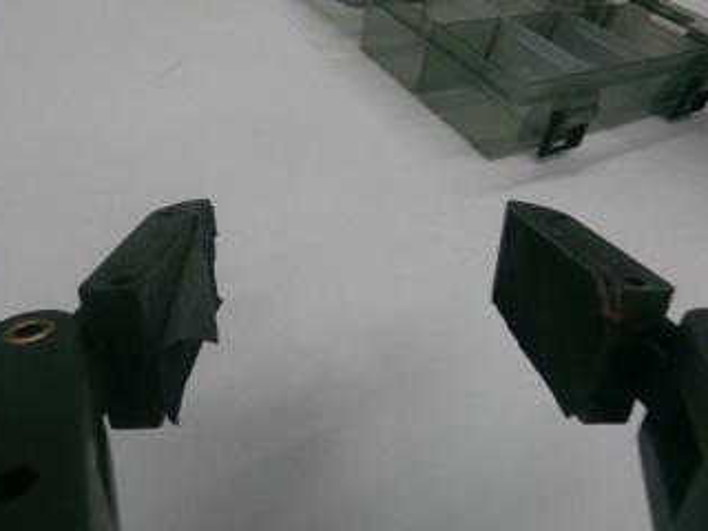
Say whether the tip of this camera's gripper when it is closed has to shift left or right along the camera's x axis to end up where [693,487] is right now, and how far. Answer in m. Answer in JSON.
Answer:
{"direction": "right", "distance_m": 0.043}

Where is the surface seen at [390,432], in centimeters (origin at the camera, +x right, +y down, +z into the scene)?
(1.0, 4.8, 13.9)

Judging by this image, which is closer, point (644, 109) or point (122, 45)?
point (122, 45)

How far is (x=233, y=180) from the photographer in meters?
0.201

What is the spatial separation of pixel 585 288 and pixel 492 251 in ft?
0.381

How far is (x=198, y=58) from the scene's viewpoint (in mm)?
265

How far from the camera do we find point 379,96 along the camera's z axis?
0.268 m

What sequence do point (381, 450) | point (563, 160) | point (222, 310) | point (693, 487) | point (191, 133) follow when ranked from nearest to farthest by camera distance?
point (693, 487)
point (381, 450)
point (222, 310)
point (191, 133)
point (563, 160)

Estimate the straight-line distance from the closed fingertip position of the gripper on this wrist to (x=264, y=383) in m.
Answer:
0.059

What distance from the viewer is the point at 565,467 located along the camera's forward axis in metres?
0.141

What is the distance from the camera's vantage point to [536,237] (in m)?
0.096

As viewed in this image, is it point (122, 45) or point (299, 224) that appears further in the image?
point (122, 45)

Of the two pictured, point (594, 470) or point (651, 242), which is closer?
point (594, 470)

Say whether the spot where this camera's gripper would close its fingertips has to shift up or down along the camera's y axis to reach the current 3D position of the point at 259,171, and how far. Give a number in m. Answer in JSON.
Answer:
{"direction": "up", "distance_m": 0.036}

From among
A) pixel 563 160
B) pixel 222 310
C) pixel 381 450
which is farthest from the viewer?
pixel 563 160

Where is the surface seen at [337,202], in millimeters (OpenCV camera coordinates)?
(-7, -26, 202)

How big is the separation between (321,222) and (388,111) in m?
0.097

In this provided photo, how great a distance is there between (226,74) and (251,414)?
196 mm

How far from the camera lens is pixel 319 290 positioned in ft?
0.555

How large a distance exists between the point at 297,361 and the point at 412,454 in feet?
0.142

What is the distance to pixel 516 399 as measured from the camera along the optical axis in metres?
0.153

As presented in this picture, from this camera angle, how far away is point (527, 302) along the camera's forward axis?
10.0cm

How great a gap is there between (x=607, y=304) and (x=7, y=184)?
0.668 feet

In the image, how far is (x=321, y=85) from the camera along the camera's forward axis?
0.266 meters

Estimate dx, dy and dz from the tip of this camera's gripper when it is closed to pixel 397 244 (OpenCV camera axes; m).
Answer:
(0.017, -0.004, 0.083)

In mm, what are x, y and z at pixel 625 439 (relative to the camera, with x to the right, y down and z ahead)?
(83, 53, 150)

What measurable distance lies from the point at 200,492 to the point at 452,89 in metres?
0.213
